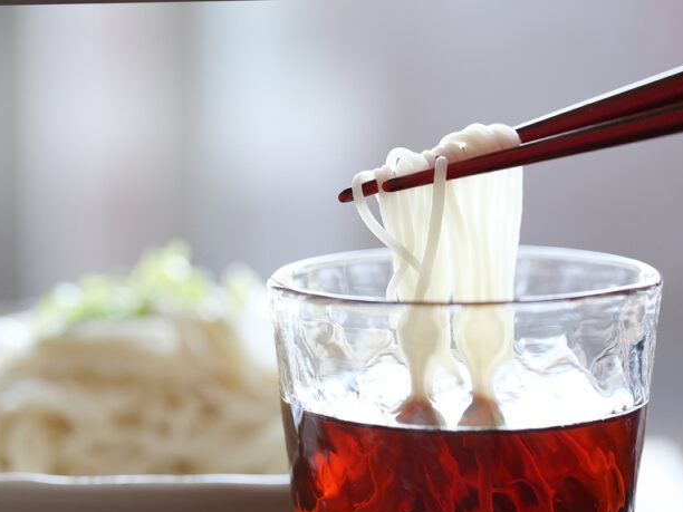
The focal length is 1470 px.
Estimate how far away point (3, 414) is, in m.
0.493
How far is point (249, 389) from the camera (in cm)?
51.5
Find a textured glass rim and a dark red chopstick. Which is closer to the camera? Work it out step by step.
Textured glass rim: pixel (375, 254), depth: about 36.8 cm
Dark red chopstick: pixel (580, 139), depth: about 30.8 cm
Compare the depths: 30.8 < 36.8
Answer: dark red chopstick
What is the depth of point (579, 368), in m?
0.318
